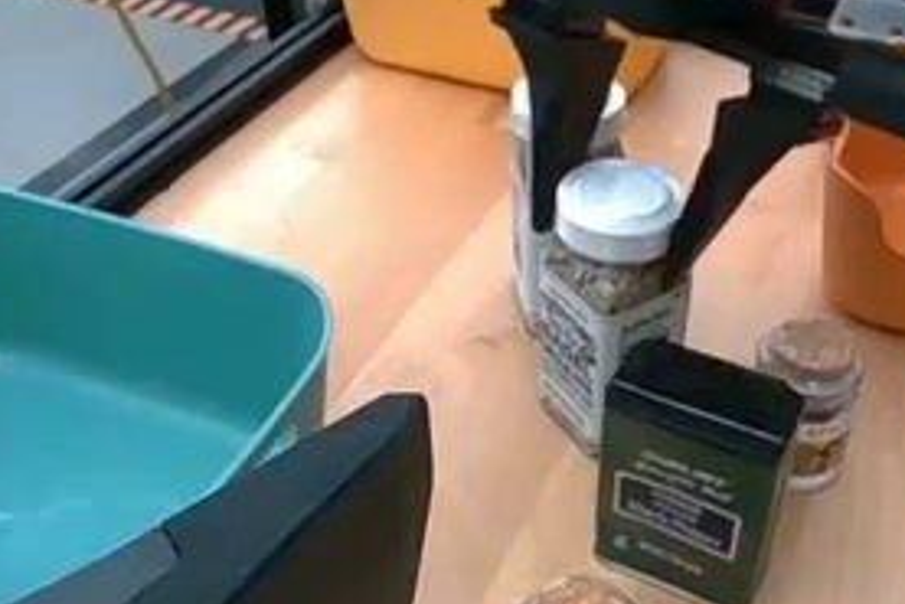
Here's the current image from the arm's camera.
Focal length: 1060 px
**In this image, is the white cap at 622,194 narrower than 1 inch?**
No

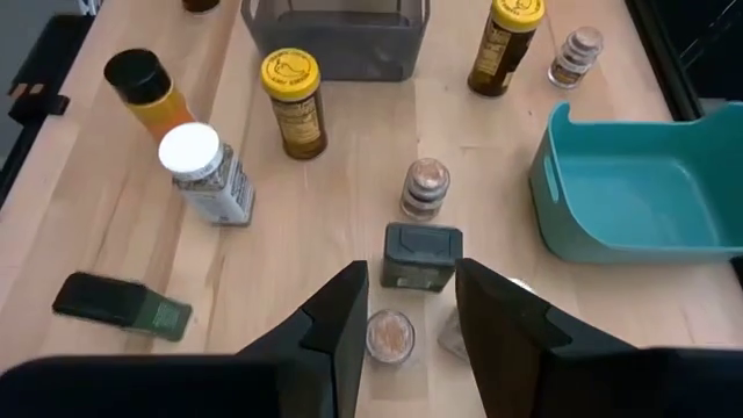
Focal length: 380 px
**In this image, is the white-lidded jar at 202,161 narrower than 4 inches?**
Yes

